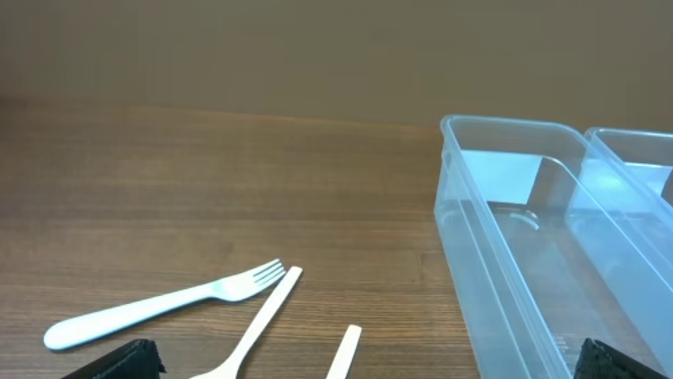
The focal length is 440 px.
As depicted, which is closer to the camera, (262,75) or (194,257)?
(194,257)

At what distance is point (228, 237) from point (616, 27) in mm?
545

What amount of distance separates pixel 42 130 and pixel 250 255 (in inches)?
13.58

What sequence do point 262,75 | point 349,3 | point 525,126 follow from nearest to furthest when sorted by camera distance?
point 525,126 → point 349,3 → point 262,75

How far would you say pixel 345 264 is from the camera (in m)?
0.37

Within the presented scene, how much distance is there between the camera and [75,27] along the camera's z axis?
0.57 meters

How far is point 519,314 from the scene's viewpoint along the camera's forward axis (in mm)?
209

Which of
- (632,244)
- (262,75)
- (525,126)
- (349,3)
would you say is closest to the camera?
(632,244)

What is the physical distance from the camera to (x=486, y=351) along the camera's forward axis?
26.9 cm

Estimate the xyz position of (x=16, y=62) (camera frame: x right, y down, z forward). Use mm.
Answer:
(-411, -163, 597)

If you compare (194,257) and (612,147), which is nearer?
(194,257)

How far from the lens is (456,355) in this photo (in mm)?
291

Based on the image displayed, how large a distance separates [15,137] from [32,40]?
5.69 inches

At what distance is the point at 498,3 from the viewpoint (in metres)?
0.53

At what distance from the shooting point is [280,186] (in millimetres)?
464

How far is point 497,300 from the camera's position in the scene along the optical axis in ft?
0.81

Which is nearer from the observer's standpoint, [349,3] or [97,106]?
[349,3]

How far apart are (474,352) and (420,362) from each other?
0.130 ft

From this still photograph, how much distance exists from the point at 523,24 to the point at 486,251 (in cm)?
40.6

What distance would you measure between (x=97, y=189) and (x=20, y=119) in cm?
21.0

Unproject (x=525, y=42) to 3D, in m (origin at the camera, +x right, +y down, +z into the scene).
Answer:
(0.247, -0.193, 0.557)

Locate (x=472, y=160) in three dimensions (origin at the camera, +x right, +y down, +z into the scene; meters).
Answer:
(0.134, -0.029, 0.416)

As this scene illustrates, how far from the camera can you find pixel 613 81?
22.78 inches
